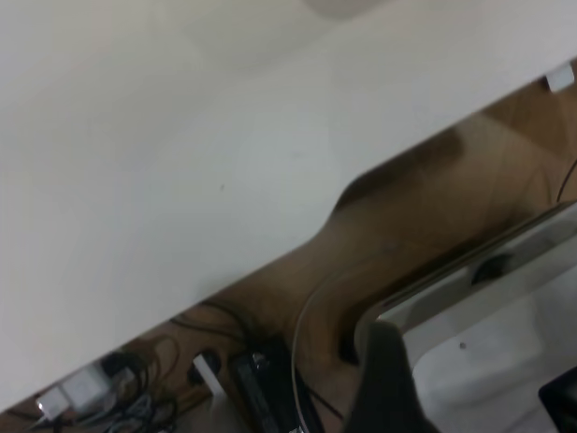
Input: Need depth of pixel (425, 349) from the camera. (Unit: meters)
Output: 0.927 m
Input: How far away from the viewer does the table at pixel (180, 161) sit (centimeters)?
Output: 42.7 cm
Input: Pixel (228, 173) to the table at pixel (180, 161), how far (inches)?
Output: 1.5 in
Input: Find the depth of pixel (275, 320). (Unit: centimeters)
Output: 128.3 cm
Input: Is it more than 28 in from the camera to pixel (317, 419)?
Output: yes
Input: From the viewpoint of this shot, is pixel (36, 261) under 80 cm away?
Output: yes
